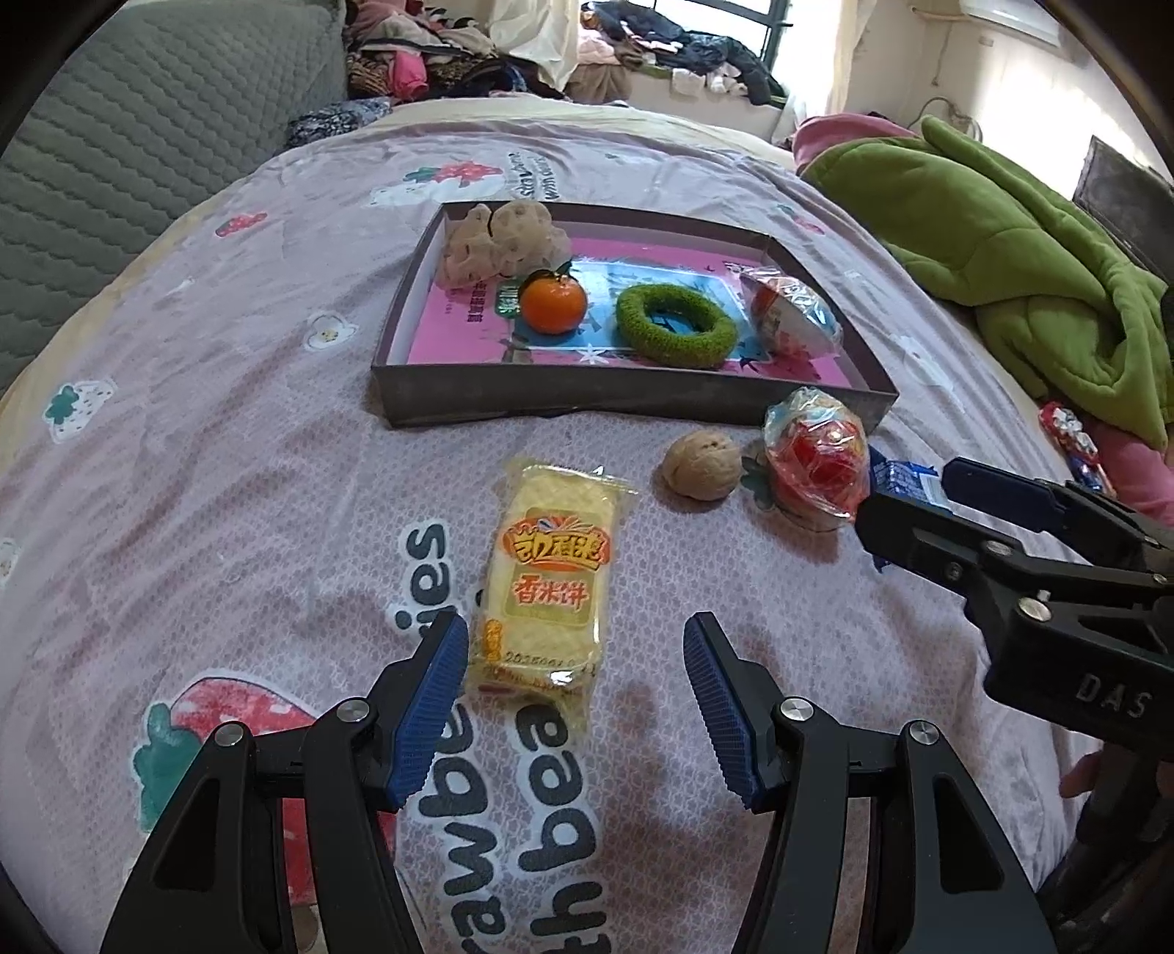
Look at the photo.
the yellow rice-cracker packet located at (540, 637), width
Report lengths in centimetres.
It measures about 3.9 centimetres.
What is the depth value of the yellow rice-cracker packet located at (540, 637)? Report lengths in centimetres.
13.1 centimetres or so.
